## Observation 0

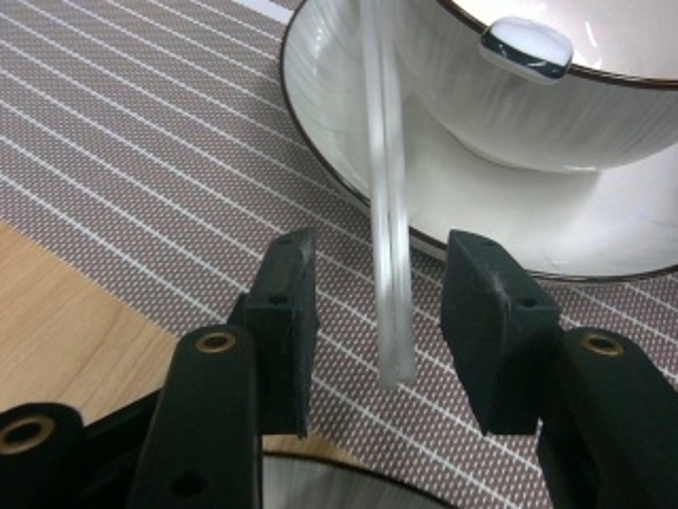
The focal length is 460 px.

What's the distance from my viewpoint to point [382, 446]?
Somewhere near 5.2 in.
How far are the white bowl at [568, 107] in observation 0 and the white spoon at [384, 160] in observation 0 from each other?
The distance is about 1.9 in.
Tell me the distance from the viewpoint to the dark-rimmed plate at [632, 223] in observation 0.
About 6.5 in.
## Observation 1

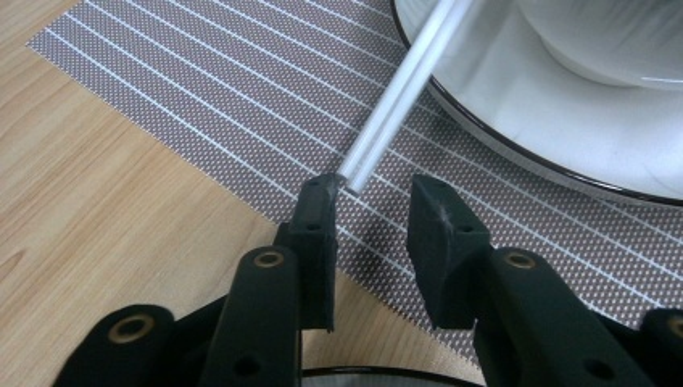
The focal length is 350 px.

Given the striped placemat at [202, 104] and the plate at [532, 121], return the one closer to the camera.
Going with the plate.
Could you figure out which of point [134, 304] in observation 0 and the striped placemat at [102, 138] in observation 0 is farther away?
Farther: the striped placemat at [102, 138] in observation 0
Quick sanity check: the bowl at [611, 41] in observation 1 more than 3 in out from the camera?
Yes.
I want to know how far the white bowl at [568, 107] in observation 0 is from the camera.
Depth: 4.5 in.
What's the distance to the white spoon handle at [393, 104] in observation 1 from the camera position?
That's 4.7 in.
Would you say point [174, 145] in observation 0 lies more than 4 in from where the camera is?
Yes.
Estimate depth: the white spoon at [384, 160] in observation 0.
I'd estimate 5.0 in.
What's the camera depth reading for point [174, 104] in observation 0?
Close to 7.6 in.
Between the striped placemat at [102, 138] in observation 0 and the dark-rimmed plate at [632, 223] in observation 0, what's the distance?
Around 8.0 in.
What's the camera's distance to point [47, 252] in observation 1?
It's 5.3 in away.
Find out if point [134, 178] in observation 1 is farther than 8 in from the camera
No.
